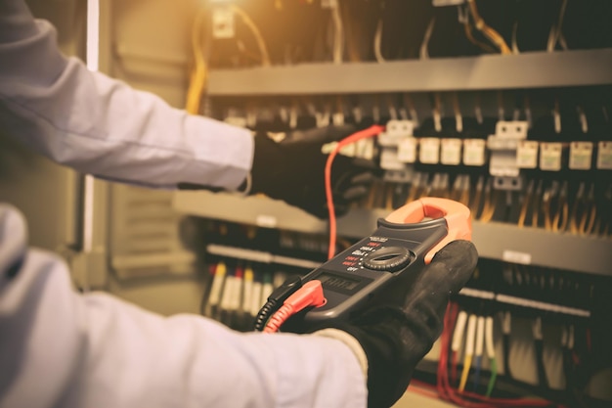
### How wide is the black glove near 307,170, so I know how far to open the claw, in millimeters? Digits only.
114

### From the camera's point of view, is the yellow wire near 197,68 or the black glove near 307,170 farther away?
yellow wire

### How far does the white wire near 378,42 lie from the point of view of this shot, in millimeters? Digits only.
1025

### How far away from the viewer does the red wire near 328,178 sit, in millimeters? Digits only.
900

